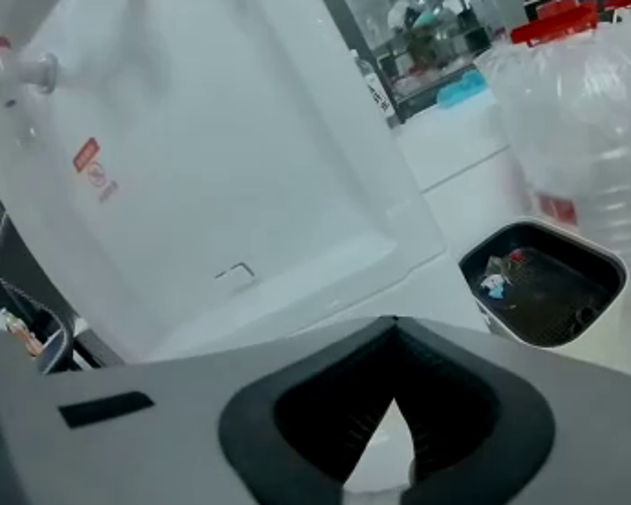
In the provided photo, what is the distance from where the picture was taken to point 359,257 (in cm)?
17.7

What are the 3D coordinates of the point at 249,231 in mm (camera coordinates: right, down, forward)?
(-46, -14, 199)

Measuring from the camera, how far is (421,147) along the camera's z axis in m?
0.47

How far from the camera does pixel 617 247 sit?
265mm

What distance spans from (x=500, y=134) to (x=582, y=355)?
0.41 metres

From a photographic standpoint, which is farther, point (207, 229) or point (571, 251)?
point (571, 251)

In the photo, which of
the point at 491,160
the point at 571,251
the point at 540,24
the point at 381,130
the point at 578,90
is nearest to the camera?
the point at 381,130

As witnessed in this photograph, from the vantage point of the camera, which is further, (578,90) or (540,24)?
(578,90)

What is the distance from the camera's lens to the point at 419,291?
6.97 inches

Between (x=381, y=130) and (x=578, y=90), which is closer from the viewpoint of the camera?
(x=381, y=130)

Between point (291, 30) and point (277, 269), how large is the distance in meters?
0.16

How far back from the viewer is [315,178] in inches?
6.78

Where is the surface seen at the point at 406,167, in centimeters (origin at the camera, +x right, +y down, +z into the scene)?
(4.8, -4.6, 13.8)

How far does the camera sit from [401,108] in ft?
2.22

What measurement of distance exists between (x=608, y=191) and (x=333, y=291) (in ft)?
1.27

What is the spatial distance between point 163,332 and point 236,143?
0.619 feet

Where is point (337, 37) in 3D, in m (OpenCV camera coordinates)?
(0.005, -0.103, 0.109)

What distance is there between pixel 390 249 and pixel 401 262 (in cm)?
1.1

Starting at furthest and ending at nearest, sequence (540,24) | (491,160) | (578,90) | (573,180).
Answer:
1. (491,160)
2. (573,180)
3. (578,90)
4. (540,24)

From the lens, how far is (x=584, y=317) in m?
0.23

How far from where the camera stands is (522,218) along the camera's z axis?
0.39 m

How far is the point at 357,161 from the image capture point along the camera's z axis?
5.49 inches

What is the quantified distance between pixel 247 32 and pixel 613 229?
1.647ft
